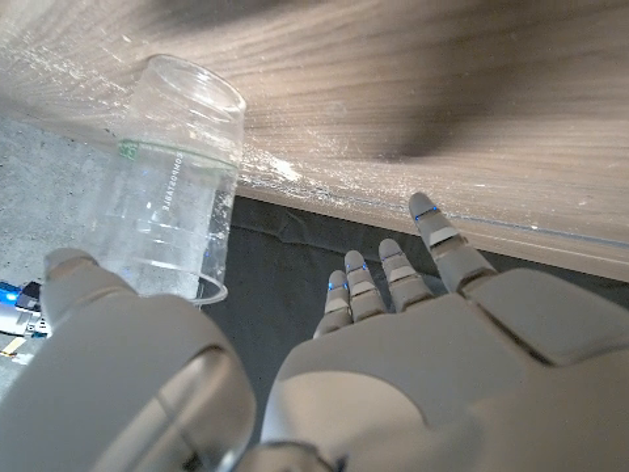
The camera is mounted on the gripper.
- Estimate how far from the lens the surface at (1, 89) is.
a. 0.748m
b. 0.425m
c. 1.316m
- b
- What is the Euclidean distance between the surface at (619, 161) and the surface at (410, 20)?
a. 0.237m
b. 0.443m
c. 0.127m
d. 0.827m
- c
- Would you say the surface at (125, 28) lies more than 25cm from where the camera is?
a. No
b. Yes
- a
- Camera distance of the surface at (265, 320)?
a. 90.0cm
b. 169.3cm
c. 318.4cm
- a
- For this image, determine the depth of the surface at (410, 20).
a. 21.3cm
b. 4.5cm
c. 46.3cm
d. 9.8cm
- d
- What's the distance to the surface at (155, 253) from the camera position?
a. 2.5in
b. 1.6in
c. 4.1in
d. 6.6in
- d
